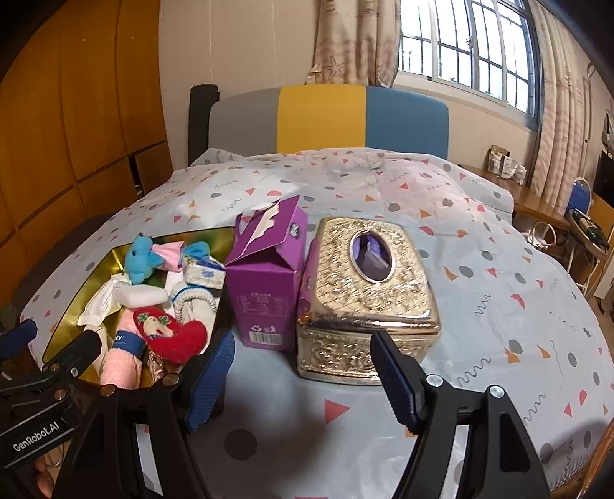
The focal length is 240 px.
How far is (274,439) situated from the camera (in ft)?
0.57

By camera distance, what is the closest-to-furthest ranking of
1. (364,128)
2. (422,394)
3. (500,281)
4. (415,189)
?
(422,394)
(500,281)
(415,189)
(364,128)

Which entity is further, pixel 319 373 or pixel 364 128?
pixel 364 128

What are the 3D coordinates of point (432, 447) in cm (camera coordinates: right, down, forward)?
(3.4, 4.7, 4.1)

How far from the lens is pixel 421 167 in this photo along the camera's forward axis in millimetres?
654

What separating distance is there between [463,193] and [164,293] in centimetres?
77.3

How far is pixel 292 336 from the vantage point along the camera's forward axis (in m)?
0.24

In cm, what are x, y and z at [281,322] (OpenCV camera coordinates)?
(-1.9, 5.2, 22.2)

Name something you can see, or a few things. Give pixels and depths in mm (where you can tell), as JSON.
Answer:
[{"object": "gold tin tray", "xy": [80, 295]}, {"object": "red sock", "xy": [173, 334], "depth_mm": 216}, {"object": "gold tissue box", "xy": [368, 299], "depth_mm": 178}, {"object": "purple box", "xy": [269, 292], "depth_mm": 198}, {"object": "blue plush toy", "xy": [140, 261], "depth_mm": 309}, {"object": "patterned plastic cloth", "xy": [480, 269], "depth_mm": 358}]

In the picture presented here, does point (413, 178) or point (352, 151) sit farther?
point (352, 151)

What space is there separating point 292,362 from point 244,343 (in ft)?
0.19

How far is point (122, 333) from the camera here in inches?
8.39

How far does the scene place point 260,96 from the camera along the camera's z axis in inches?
34.49

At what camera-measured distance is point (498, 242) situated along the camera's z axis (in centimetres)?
42.7

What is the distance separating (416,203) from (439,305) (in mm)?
322

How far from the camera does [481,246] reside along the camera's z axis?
1.334 ft

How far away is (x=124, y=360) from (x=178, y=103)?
5.251 ft

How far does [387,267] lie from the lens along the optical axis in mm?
211
